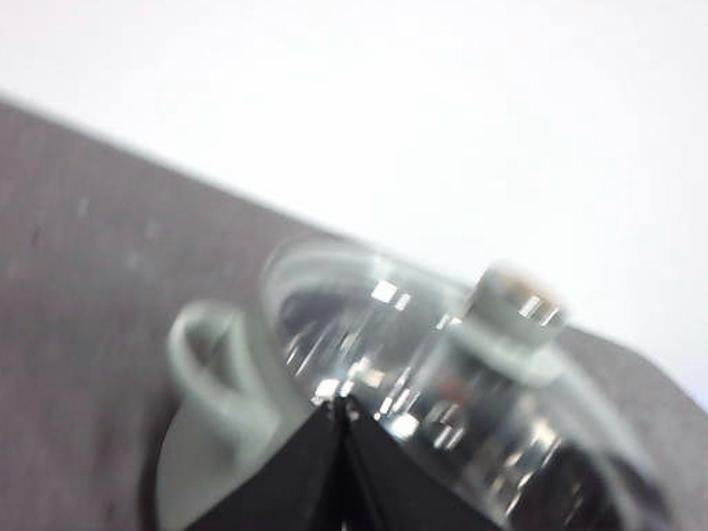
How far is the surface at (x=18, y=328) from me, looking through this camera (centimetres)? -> Approx. 39.4 cm
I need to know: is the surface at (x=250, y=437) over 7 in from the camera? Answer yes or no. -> Yes
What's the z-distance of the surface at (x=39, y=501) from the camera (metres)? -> Approx. 0.298 m
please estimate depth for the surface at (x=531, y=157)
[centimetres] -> Approx. 93.2 cm
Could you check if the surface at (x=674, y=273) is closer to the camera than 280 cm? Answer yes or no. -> Yes
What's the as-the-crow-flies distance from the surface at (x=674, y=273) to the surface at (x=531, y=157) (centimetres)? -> Approx. 41.3 cm
